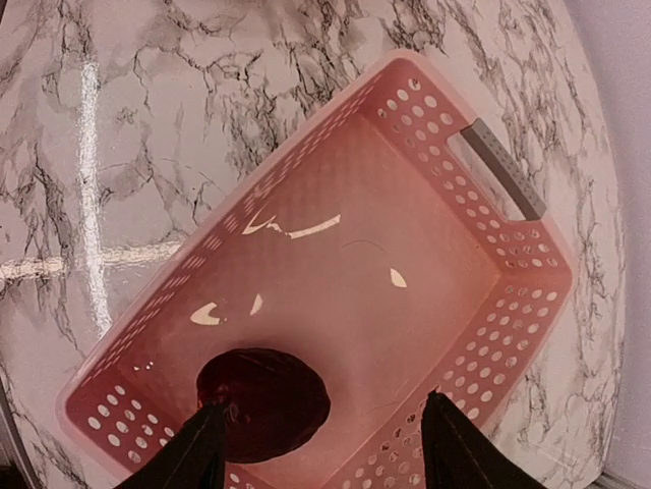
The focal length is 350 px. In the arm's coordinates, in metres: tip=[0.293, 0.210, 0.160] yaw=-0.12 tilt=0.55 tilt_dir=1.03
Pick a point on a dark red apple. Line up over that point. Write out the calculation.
Dark red apple: pixel (275, 399)
Going straight down, the gripper lands at: (266, 325)
Gap right in the image ≈ -0.002 m
Gap up in the image ≈ -0.031 m
Image right, in the arm's axes = (cos(yaw), sin(yaw)) = (cos(-0.12), sin(-0.12)) = (0.993, -0.120)
Image up, in the arm's axes = (-sin(yaw), cos(yaw)) = (0.120, 0.993)
Move = gap right · image right + gap up · image up = -0.002 · (0.993, -0.120) + (-0.031) · (0.120, 0.993) = (-0.006, -0.031) m
New position = tip + move = (0.293, 0.210) + (-0.006, -0.031) = (0.287, 0.179) m
Distance to move = √((-0.006)² + (-0.031)²) = 0.032 m
Lined up before the move (within 0.02 m)? 0.032 ≥ 0.02, so no
